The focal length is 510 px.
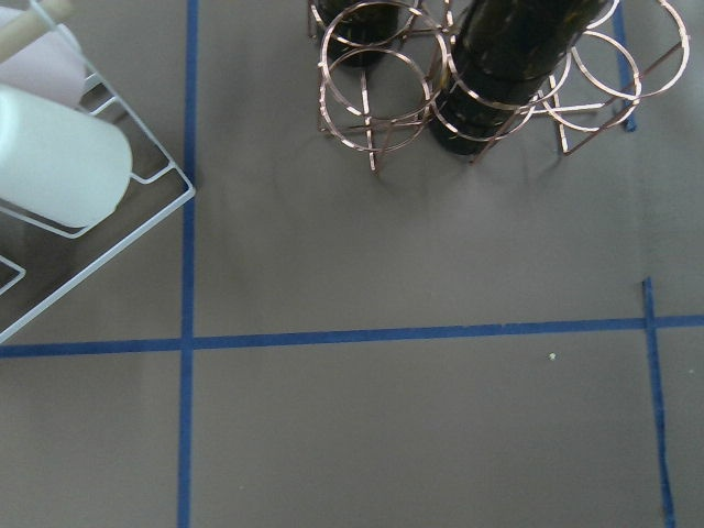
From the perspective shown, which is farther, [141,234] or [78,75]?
[141,234]

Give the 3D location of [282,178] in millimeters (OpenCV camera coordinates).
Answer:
(-61, -77, 444)

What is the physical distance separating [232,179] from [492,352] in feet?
0.877

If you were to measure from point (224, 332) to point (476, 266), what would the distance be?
0.222 metres

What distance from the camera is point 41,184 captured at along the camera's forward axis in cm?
29.8

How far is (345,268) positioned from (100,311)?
205mm

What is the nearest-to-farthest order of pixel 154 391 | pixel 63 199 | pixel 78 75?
1. pixel 63 199
2. pixel 78 75
3. pixel 154 391

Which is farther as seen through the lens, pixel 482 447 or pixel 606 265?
pixel 606 265

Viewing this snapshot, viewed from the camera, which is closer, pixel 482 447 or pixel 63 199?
pixel 63 199

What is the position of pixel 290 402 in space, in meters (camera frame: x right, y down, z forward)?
(-0.051, 0.111, 0.420)

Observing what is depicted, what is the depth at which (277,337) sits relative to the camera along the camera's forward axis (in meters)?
0.426

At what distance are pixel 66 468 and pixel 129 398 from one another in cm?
7.0

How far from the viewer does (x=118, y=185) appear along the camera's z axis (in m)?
0.336

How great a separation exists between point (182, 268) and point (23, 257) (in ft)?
0.422

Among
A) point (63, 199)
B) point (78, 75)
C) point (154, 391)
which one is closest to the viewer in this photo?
point (63, 199)

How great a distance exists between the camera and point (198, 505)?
0.404 meters

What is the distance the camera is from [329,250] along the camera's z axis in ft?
1.440

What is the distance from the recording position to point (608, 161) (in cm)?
46.7

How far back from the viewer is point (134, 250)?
428 millimetres

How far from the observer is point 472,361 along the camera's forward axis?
1.425ft

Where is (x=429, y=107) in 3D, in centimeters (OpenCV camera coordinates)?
(6.4, -13.2, 42.3)

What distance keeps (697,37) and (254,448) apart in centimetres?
55.8

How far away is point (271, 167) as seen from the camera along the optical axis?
44.5 cm
